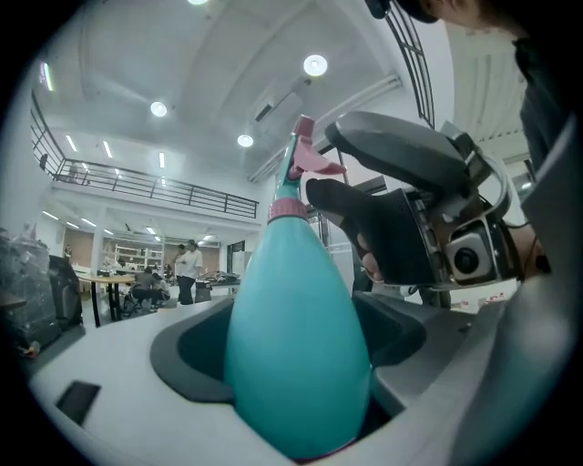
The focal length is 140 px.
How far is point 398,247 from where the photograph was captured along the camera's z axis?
3.31 inches

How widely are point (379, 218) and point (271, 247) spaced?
8.1 cm

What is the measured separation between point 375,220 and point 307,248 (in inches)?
2.44

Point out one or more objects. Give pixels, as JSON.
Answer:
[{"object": "pink collar", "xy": [288, 210]}]

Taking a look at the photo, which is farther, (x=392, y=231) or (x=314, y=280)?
(x=392, y=231)

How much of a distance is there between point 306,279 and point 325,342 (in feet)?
0.088

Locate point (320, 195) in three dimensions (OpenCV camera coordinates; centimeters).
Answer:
(2.1, -2.8, 10.4)

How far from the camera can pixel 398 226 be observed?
86 mm

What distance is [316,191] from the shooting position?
0.343 ft

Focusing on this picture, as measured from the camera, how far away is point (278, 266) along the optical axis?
63mm

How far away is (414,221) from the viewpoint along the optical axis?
0.080 metres

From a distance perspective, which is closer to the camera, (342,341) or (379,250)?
(342,341)

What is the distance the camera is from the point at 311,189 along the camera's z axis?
0.347 feet

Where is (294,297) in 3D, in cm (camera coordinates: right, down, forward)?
(0.1, 2.7, 5.4)

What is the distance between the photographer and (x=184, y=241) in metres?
4.484

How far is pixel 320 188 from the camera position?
0.339 feet

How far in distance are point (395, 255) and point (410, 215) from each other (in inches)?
1.23
